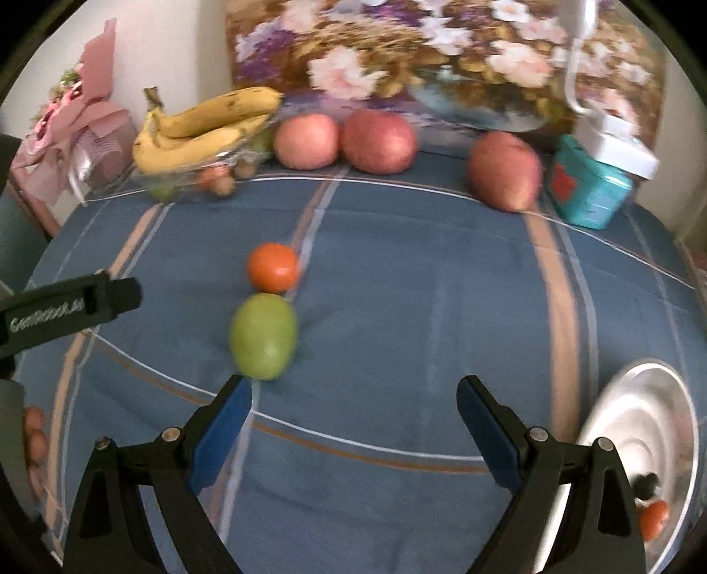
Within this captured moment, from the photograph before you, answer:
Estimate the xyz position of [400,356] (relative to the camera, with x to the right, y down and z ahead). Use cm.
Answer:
(2.9, 3.2, 16.1)

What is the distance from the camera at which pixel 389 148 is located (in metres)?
0.23

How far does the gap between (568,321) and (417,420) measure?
139 mm

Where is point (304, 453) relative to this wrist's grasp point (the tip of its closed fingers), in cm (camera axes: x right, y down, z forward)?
(-2.8, 4.9, 0.6)

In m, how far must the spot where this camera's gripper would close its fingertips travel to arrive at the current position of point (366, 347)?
0.04

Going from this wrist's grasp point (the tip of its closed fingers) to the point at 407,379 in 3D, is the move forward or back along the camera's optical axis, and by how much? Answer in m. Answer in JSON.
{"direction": "forward", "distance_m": 0.025}

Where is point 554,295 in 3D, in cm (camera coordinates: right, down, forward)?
(16.0, -0.6, 17.1)

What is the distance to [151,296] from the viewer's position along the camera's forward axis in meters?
0.20

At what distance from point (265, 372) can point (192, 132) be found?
0.29 m

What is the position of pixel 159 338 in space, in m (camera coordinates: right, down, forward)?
(-0.154, 0.028, 0.174)

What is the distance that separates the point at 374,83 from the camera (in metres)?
0.23

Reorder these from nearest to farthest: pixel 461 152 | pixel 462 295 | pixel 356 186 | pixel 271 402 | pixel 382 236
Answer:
pixel 271 402, pixel 462 295, pixel 382 236, pixel 356 186, pixel 461 152

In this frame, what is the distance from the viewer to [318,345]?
16.8cm

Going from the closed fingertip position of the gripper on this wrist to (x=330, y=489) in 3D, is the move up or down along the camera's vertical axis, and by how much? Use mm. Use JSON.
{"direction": "down", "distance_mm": 66}

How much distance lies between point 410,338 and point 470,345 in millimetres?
40

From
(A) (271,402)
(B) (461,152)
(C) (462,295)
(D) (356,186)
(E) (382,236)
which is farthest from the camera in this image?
(B) (461,152)

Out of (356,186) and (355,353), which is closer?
(355,353)

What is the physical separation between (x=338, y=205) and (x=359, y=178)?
48mm

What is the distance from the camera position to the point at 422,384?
0.498 feet

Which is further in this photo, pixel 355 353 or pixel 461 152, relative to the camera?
pixel 461 152

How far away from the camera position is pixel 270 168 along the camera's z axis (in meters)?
0.28

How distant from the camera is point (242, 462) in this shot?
13.2cm

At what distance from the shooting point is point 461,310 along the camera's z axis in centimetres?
17.3

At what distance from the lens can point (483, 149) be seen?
0.652 ft

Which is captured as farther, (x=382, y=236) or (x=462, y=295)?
(x=382, y=236)

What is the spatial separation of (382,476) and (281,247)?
0.16 m

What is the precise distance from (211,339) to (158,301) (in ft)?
0.25
